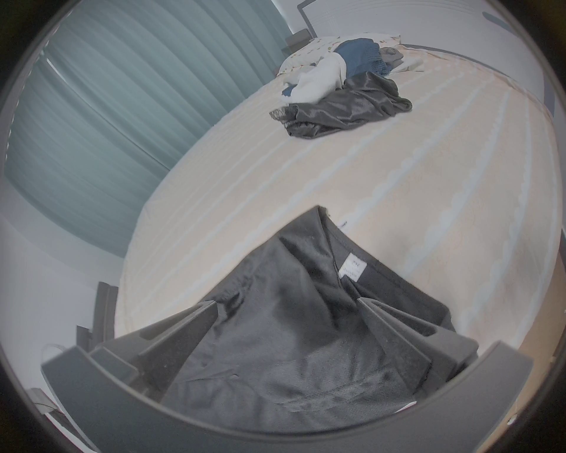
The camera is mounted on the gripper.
### is the camera less than 7 cm away from the point at (402,207)
No.

### Along the viewing direction, how far away is the point at (215,108)? Reply in plain English.
About 109 cm.

### Is it the point at (365,291) or the point at (157,252) that's closer to the camera? Reply in plain English.
The point at (365,291) is closer to the camera.

### If you stretched a string from the point at (215,108) straight to the point at (402,207), how long would it be? Reply in plain English.
Just about 159 cm.

